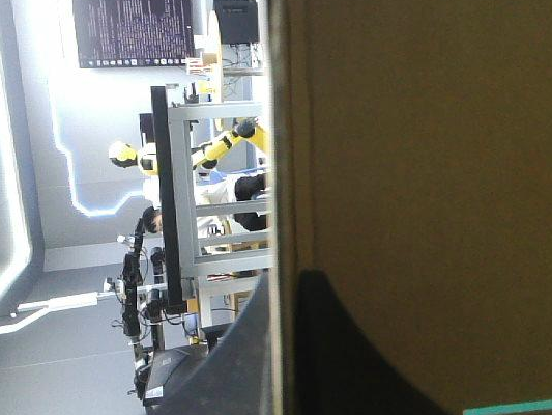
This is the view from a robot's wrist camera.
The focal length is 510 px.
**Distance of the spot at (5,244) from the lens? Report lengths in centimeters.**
435 centimetres.

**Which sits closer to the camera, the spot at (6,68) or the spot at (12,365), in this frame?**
The spot at (12,365).

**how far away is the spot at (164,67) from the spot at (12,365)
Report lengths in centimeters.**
266 centimetres.

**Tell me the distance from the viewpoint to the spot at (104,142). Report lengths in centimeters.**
469 centimetres.

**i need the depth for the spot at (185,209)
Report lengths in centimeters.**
162 centimetres.

